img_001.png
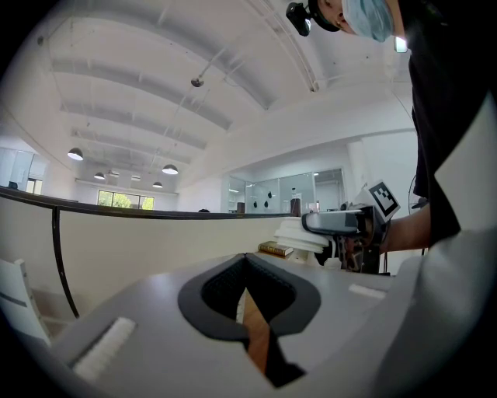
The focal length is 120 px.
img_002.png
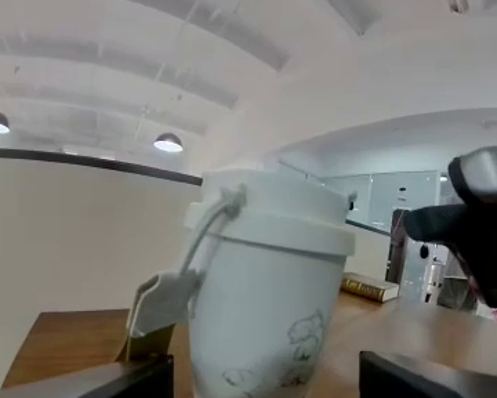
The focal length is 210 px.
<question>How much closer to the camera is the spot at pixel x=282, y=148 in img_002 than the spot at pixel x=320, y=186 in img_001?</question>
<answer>1.9 feet.</answer>
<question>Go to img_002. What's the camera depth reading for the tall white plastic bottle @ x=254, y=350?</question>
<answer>0.2 feet.</answer>
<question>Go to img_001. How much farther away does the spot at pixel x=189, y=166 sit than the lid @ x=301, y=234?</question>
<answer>16.9 feet.</answer>
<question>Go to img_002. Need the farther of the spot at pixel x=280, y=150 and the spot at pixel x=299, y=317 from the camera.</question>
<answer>The spot at pixel x=280, y=150.</answer>
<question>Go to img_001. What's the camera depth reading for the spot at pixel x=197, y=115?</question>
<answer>9.3 feet.</answer>
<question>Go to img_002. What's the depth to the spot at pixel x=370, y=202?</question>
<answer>13.1 feet.</answer>
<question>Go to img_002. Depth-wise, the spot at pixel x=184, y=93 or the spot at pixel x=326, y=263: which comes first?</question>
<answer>The spot at pixel x=326, y=263.</answer>
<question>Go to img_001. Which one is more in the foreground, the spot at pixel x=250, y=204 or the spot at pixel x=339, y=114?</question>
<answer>The spot at pixel x=339, y=114.</answer>
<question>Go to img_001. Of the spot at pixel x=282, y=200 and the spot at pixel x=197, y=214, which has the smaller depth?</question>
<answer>The spot at pixel x=197, y=214.</answer>
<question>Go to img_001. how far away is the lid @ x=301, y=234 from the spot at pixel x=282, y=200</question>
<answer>15.0 feet.</answer>
